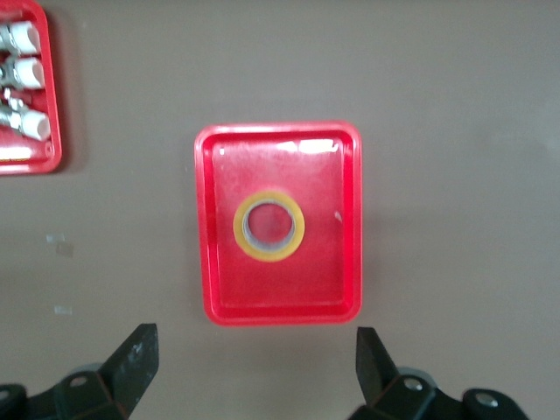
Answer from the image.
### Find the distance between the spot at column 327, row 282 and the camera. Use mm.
Roughly 595 mm from the viewpoint.

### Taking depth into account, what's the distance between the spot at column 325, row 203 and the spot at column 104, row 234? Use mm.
About 387 mm.

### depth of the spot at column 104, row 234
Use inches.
Roughly 23.1 in from the viewpoint.

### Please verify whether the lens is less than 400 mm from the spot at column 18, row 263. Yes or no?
No

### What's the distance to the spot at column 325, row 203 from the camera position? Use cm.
The spot at column 325, row 203 sits about 57.8 cm away.

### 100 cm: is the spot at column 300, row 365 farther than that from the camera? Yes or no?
No

